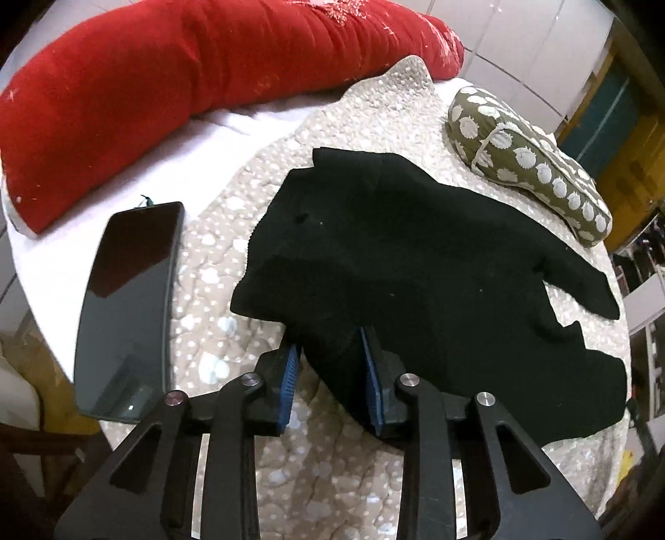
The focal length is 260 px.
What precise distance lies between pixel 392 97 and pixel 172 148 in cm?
36.9

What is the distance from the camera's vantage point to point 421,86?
42.5 cm

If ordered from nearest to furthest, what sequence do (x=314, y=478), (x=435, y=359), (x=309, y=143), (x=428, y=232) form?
(x=314, y=478) < (x=435, y=359) < (x=428, y=232) < (x=309, y=143)

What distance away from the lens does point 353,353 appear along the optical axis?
115 mm

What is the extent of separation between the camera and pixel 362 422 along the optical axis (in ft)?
0.41

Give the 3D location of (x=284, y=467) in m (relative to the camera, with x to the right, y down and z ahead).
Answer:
(-0.024, 0.104, 0.106)

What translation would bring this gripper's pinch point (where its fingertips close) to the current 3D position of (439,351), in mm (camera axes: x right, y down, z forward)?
(75, 19, 26)

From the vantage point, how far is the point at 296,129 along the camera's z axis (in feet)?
0.82

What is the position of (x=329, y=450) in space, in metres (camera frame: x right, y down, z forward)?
(0.000, 0.098, 0.116)

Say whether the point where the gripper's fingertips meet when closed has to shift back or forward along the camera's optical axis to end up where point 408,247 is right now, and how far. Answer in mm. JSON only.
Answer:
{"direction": "forward", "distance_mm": 60}

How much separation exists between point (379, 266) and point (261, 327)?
88mm

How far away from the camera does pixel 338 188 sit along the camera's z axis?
190mm

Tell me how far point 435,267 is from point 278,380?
153 mm

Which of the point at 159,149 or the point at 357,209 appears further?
the point at 159,149

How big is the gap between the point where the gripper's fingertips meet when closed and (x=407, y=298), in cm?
6.9

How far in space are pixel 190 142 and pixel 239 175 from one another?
0.324 ft

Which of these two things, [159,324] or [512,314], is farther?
[512,314]

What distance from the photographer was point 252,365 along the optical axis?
0.433 ft

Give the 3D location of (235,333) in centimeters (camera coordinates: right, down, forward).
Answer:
(-5.4, 3.6, 13.9)

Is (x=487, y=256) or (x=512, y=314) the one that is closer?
(x=512, y=314)

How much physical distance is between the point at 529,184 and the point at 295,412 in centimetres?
43.3

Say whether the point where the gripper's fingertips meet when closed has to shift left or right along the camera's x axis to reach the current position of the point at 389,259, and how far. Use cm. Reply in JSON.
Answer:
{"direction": "right", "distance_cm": 4.4}

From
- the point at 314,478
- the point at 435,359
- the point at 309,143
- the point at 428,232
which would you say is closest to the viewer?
the point at 314,478

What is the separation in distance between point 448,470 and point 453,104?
0.49 metres

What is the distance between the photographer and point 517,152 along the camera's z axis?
0.26m

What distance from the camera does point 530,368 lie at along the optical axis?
0.509ft

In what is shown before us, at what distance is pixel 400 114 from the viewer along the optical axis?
0.37 m
